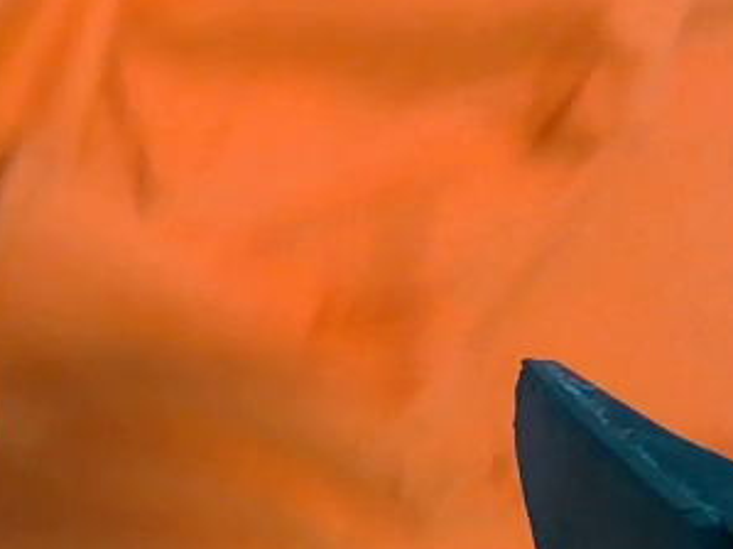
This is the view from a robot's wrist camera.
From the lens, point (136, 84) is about twenty-four centimetres away.
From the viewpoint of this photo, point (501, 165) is thirty centimetres away.
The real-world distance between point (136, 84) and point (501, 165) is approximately eleven centimetres.
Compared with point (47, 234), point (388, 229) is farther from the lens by five centimetres.
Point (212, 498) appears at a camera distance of twenty-seven centimetres.
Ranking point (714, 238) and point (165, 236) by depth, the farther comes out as point (714, 238).
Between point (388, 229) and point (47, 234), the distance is ten centimetres.
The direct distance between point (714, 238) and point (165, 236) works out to twenty centimetres.
